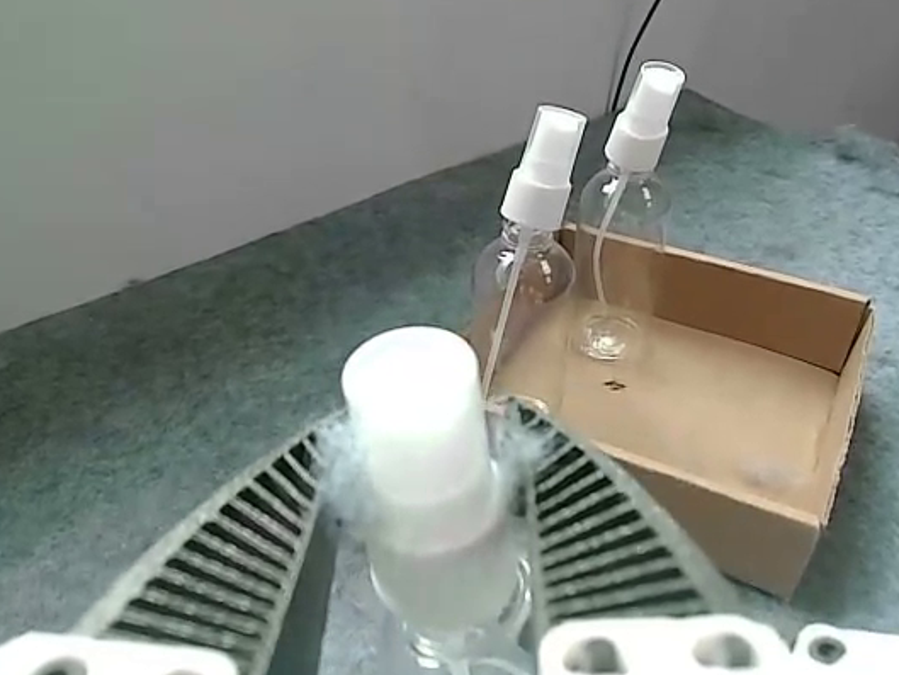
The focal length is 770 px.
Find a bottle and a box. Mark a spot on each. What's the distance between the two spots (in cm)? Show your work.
Bottle: at (624, 204), depth ≈ 34.6 cm
Box: at (729, 420), depth ≈ 35.4 cm
Gap across the image ≈ 11.0 cm
Depth gap = 35.4 - 34.6 = 0.8 cm
Distance = √(gap across the image² + depth gap²) = √(11.0² + 0.8²) = 11.0 cm
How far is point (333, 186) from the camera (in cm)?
52.0
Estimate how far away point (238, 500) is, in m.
0.109
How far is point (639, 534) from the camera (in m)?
0.093
